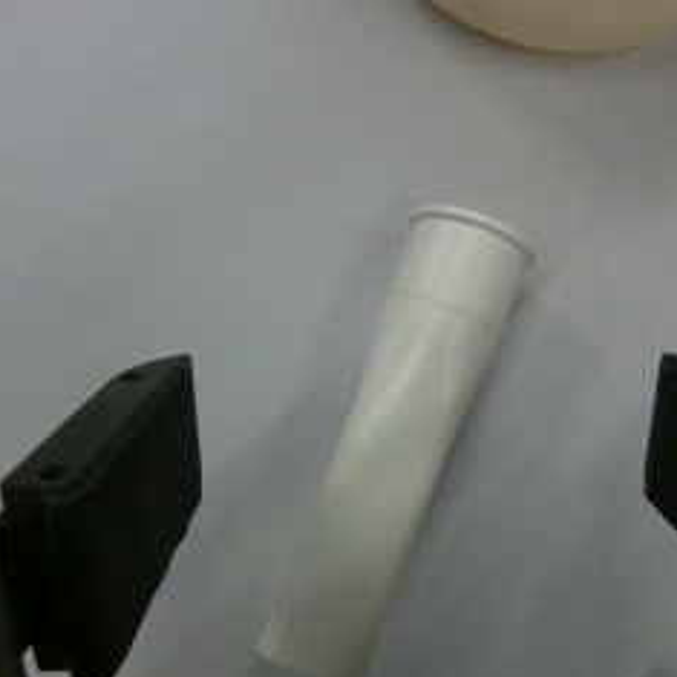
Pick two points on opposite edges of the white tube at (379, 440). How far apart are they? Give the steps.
True span ≈ 1.9 cm
Edge pixels: (345, 427), (442, 464)
Apparent span = √((442 - 345)² + (464 - 427)²) = 104 px
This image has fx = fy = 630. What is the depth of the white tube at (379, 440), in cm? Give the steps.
Depth = focal length × true span / apparent span = 630 × 1.9 / 104 = 11.5 cm
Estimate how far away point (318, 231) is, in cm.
14.4
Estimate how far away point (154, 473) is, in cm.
8.2
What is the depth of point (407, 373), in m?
0.12
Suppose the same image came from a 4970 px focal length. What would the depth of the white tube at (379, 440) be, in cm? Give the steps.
Depth = focal length × true span / apparent span = 4970 × 1.9 / 104 = 90.8 cm
